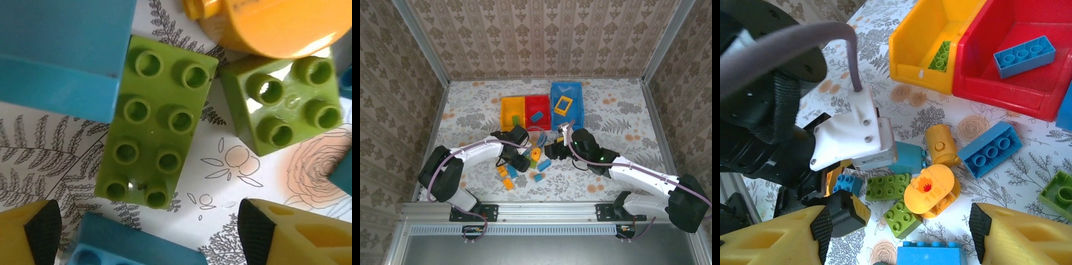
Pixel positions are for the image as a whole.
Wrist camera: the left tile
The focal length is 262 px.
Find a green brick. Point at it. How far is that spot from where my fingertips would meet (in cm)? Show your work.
Where the fingertips would meet: pixel (149, 211), depth ≈ 9.4 cm
Green brick: pixel (152, 129), depth ≈ 9.5 cm
Ahead = object depth - fingertip depth = 9.5 - 9.4 = 0.1 cm
Right of the fingertips ≈ 0.1 cm
Down from the fingertips ≈ -3.0 cm
Distance = √(ahead² + right² + down²) = √(0.1² + 0.1² + (-3.0)²) = 3.0 cm
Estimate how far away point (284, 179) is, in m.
0.118
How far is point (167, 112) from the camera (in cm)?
9.4
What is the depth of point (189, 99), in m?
0.093
